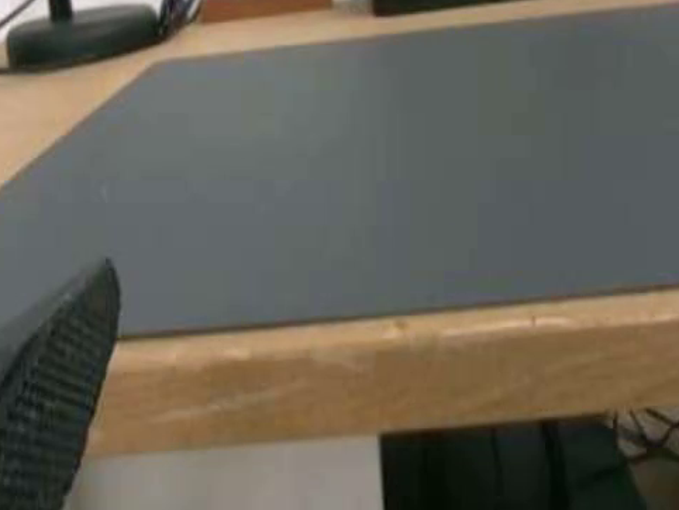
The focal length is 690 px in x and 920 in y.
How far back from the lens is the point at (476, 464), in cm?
Looks like 121.5 centimetres.
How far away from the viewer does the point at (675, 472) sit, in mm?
I'd say 1247 millimetres.
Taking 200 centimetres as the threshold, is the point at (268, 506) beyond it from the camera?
No.
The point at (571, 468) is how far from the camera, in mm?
1202 millimetres.
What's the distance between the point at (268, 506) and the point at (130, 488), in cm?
20.4 centimetres
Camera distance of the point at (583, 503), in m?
About 1.149 metres from the camera.
